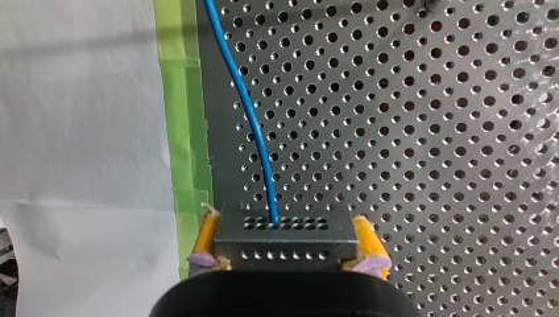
depth to point (191, 119):
0.380 meters
point (98, 226) distance from viewpoint:
0.459 meters
camera-to-point (317, 85) distance:
0.342 meters
point (5, 267) range from camera:
0.547 meters
